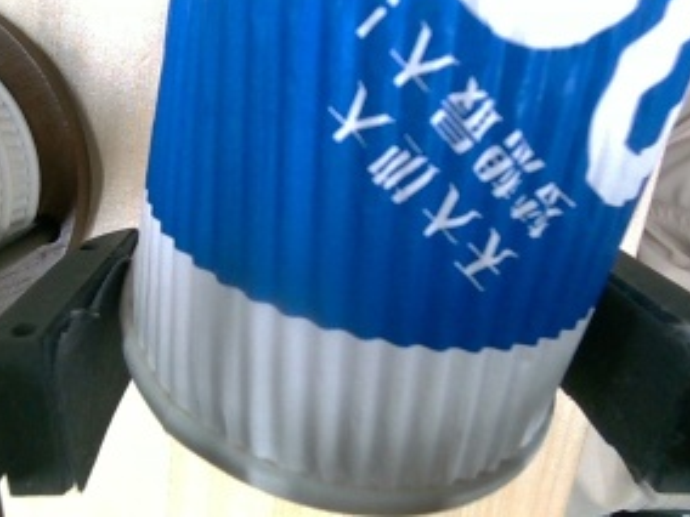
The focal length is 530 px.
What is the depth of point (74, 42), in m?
0.15
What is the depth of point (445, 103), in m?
0.04
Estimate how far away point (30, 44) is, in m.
0.15
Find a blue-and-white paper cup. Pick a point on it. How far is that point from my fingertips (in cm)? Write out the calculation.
Where the fingertips would meet: pixel (332, 261), depth ≈ 11.4 cm
Blue-and-white paper cup: pixel (423, 86), depth ≈ 4.0 cm
Ahead = object depth − fingertip depth = 4.0 − 11.4 = -7.4 cm
Right of the fingertips ≈ 0.1 cm
Down from the fingertips ≈ -1.8 cm
Total distance = √(ahead² + right² + down²) = √((-7.4)² + 0.1² + (-1.8)²) = 7.6 cm
